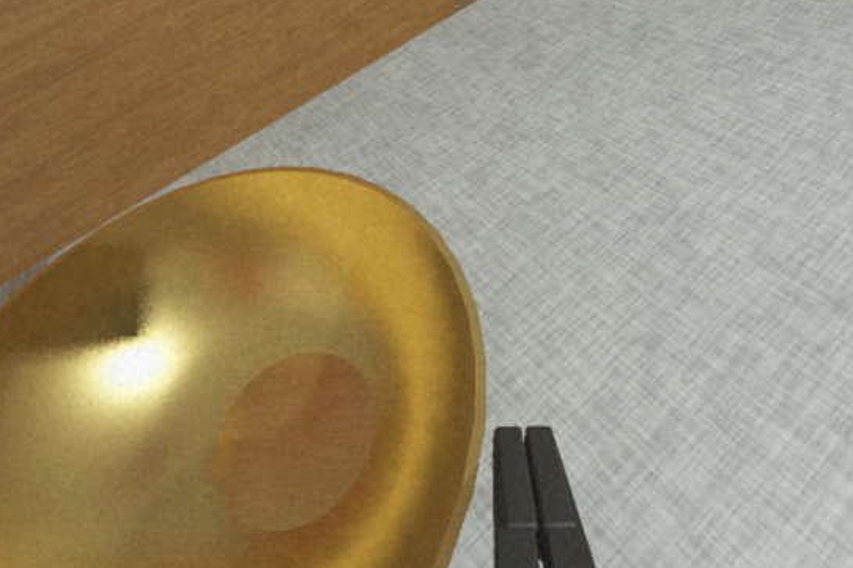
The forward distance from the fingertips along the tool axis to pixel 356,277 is 3.7 in.
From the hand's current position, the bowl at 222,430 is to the left.
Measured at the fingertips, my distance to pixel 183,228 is 6.5 in.
